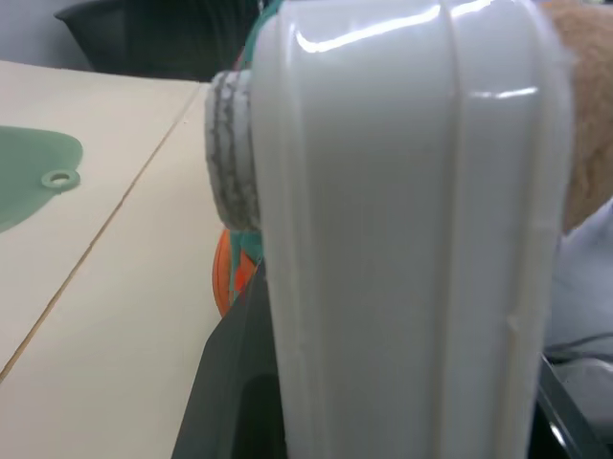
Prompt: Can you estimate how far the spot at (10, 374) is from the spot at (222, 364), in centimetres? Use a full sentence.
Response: The spot at (222, 364) and the spot at (10, 374) sit about 28.8 cm from each other.

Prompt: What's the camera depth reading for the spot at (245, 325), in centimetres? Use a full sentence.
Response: The camera depth at the spot at (245, 325) is 6.3 cm.

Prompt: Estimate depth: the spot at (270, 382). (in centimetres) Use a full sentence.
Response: In camera coordinates, the spot at (270, 382) has a depth of 5.8 cm.

